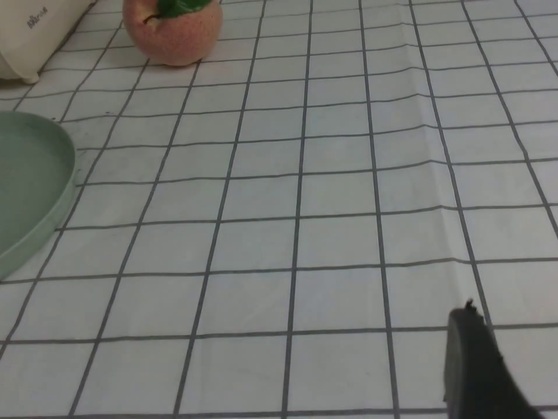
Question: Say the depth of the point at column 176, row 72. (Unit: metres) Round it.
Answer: 0.46 metres

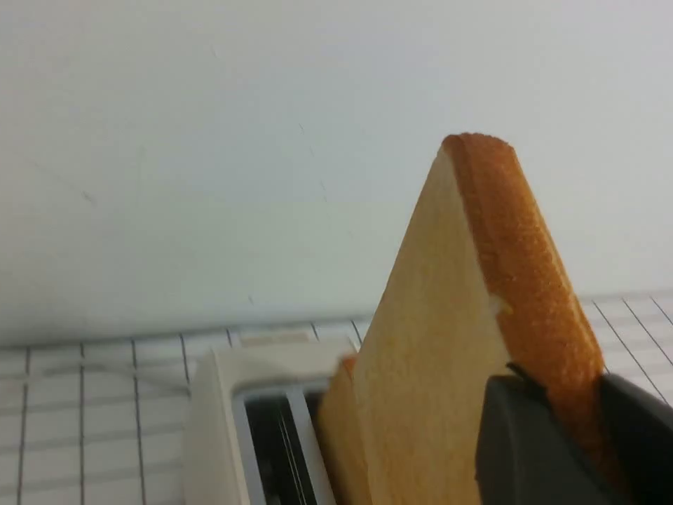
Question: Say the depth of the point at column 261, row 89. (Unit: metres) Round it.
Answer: 0.49 metres

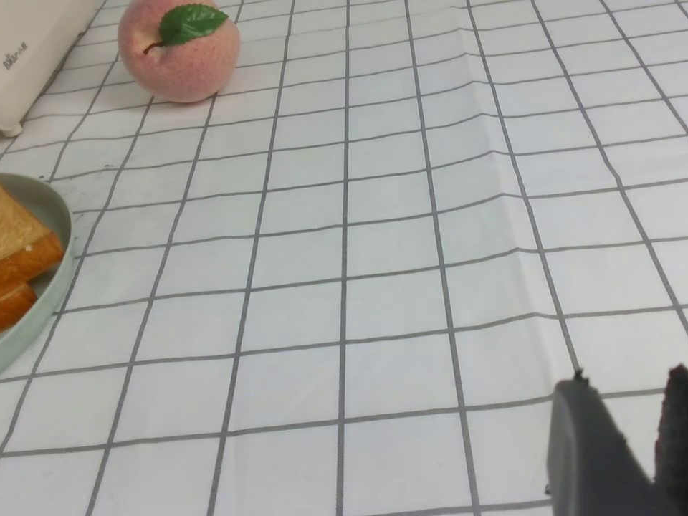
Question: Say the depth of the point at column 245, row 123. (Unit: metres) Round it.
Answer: 0.43 metres

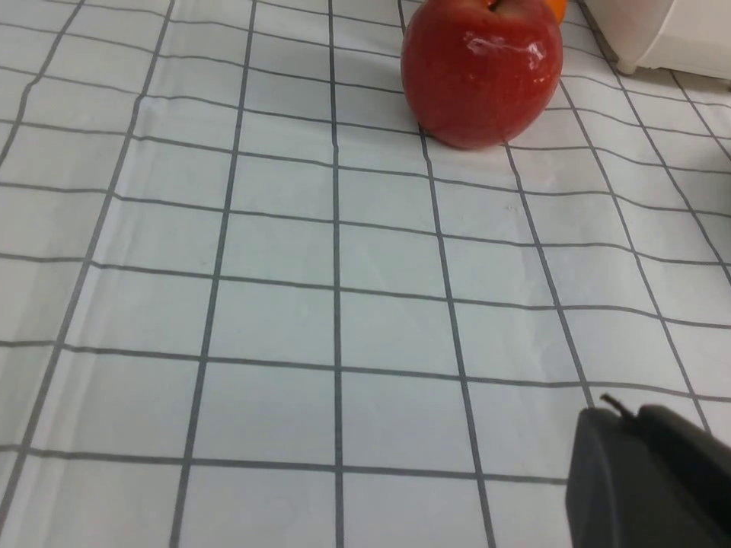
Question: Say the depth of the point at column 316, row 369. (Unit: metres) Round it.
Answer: 0.24 metres

